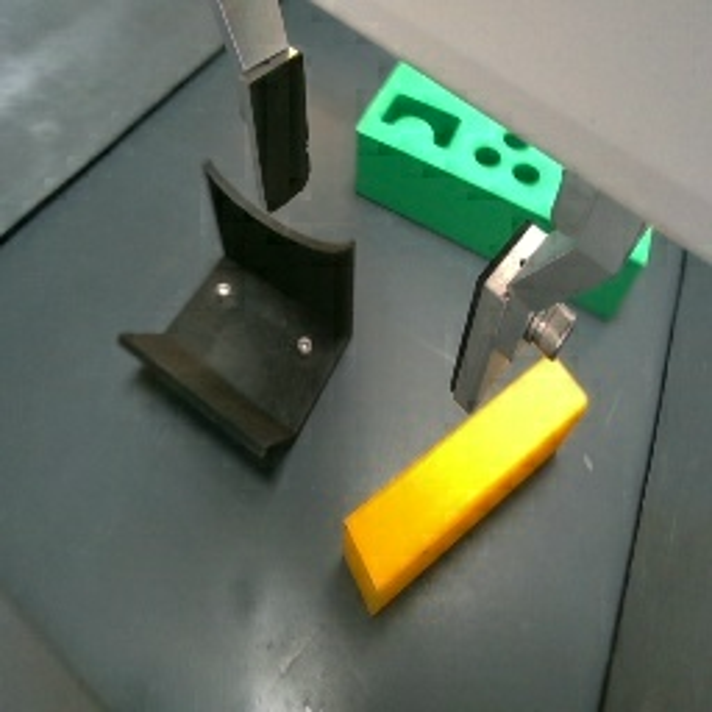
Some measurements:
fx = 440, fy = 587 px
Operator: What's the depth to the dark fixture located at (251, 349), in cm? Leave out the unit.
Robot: 31.7
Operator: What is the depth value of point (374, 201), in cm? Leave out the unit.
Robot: 39.5
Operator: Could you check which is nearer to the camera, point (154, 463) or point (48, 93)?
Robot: point (154, 463)
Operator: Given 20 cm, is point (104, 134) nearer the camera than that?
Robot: No.
